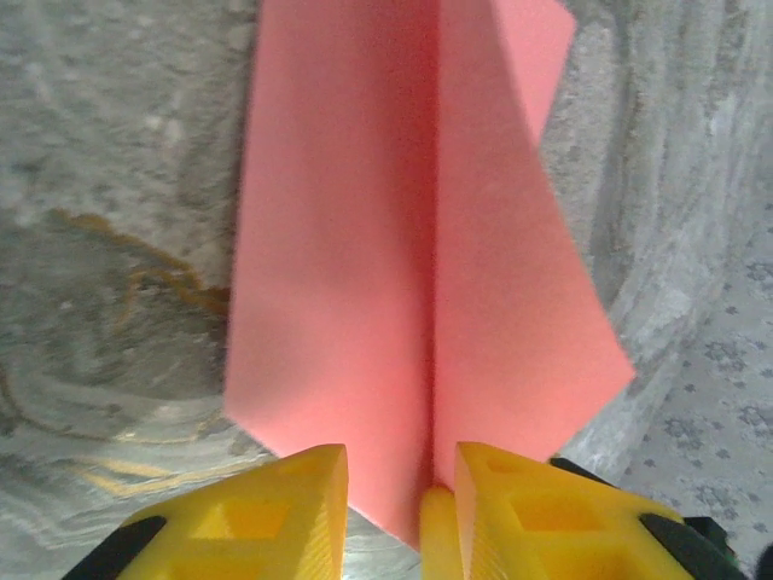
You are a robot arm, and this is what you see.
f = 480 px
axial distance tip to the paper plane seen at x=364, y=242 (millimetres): 34
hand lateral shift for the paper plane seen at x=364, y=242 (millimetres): left 8
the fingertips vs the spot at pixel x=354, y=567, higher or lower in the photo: higher
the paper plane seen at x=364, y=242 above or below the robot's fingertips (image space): above
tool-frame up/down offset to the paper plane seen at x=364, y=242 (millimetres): up 35
